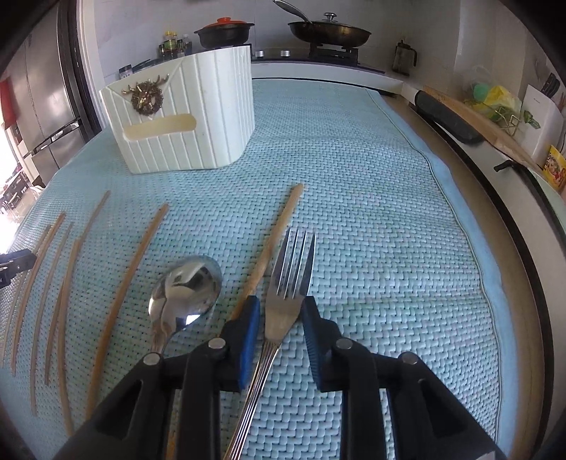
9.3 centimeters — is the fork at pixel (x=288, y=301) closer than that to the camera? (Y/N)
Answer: N
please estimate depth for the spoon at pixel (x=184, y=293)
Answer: 12.4 centimeters
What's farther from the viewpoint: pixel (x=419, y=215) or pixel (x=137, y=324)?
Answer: Pixel (x=419, y=215)
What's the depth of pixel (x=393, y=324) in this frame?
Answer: 11.6 centimeters
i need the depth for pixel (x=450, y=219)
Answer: 17.3 centimeters
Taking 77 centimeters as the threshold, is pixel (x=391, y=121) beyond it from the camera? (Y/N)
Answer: N
